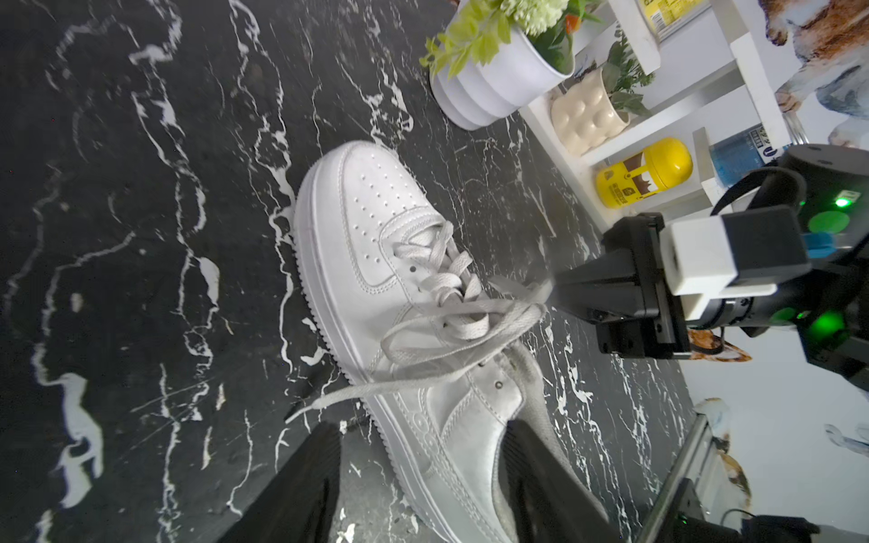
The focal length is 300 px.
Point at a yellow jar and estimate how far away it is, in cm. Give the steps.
Pixel: (659, 168)
Opposite edges: (634, 155), (654, 193)
Apparent size = sqrt((654 - 634)**2 + (193 - 155)**2) = 43 px
Actual size ~ 6.5 cm
Distance = focal length * actual size / apparent size = 300 * 6.5 / 43 = 45.3 cm
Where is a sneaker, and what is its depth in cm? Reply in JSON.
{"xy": [432, 359], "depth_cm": 16.8}
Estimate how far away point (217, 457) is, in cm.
16.1
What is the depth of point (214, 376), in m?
0.169
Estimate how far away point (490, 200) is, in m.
0.364
